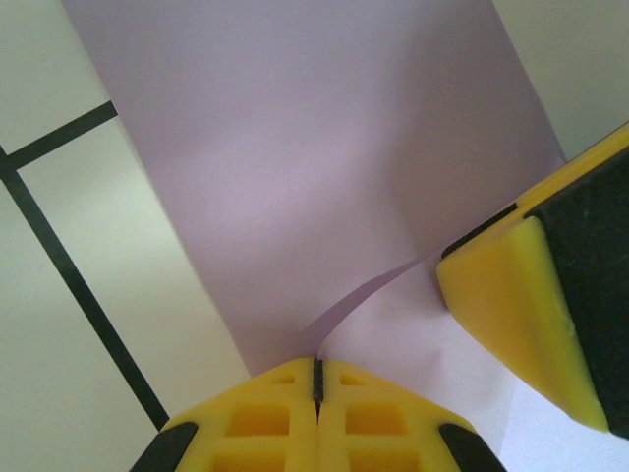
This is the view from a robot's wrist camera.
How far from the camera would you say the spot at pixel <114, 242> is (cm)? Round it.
9 centimeters.
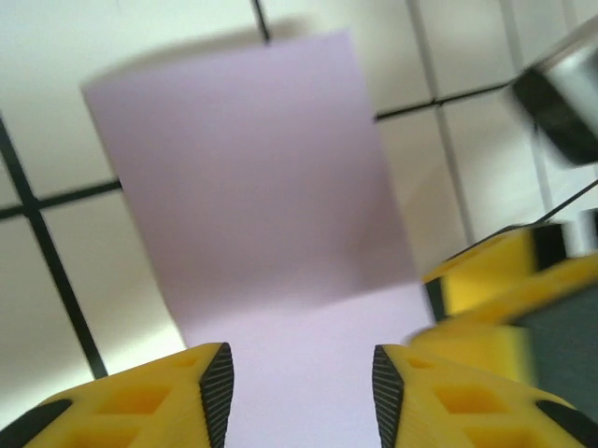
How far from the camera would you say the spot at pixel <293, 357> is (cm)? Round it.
16 centimeters.
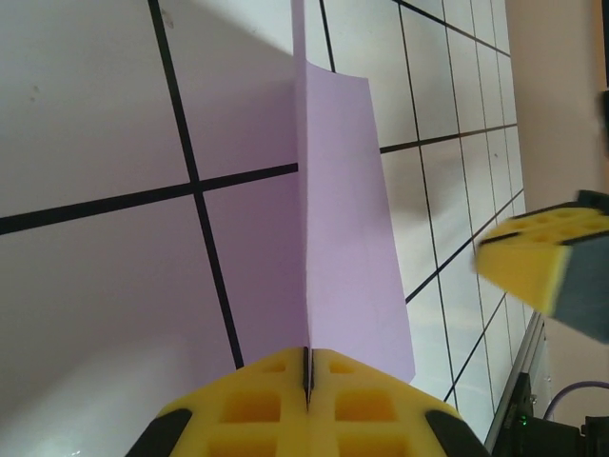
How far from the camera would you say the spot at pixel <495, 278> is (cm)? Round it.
19 centimeters.
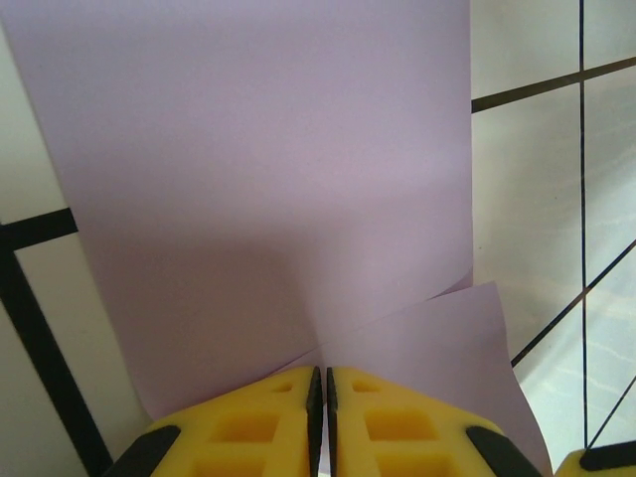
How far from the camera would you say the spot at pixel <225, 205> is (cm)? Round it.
8 centimeters.
